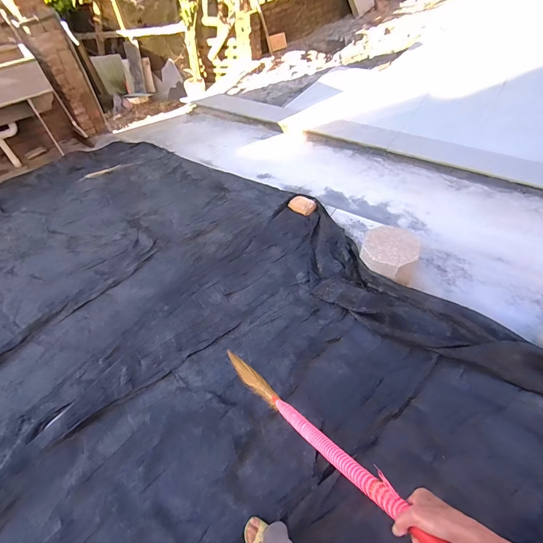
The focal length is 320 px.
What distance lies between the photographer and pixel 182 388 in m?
1.39

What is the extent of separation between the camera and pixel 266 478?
1.15 metres

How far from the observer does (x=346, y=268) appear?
165.6 centimetres

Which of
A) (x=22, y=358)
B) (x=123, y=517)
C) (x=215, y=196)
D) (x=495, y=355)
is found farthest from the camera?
(x=215, y=196)

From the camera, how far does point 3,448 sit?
1270 mm

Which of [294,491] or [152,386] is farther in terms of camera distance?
[152,386]

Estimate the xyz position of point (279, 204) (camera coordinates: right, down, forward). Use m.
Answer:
(0.055, -0.450, 2.121)

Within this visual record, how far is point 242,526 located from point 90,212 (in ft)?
6.67

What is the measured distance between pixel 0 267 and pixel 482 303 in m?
2.70

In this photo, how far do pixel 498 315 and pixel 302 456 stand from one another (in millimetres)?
1107

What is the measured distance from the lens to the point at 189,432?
1.27m

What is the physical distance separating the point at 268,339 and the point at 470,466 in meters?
0.90

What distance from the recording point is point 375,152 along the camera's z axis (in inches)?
97.04

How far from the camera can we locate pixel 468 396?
4.178 feet

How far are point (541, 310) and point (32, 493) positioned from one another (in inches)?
90.89

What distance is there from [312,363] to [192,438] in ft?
1.93

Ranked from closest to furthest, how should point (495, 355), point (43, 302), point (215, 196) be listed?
point (495, 355) → point (43, 302) → point (215, 196)

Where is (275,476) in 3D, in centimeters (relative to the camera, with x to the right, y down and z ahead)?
(1.3, 75.1, 115.5)

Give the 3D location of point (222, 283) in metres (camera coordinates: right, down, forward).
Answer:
(-0.268, 0.067, 1.708)

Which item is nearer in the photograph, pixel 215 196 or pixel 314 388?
pixel 314 388

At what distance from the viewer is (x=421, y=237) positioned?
6.570 ft

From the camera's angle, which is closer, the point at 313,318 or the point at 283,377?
the point at 283,377

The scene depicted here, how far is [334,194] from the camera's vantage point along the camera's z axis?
2.27 m
